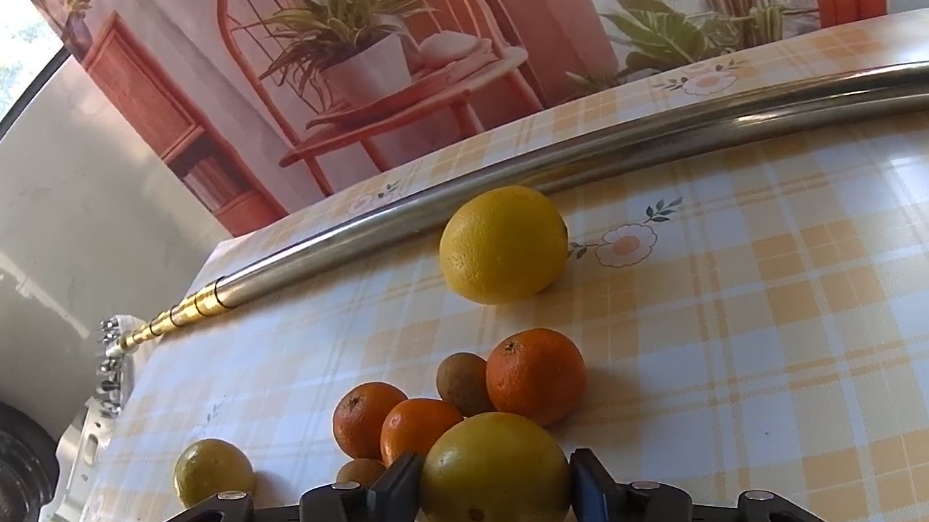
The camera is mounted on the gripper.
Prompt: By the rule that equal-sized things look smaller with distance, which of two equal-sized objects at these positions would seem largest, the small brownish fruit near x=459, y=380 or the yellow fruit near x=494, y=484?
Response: the yellow fruit

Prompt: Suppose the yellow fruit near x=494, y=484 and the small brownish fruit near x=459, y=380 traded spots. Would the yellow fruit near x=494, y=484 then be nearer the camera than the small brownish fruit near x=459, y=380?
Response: no

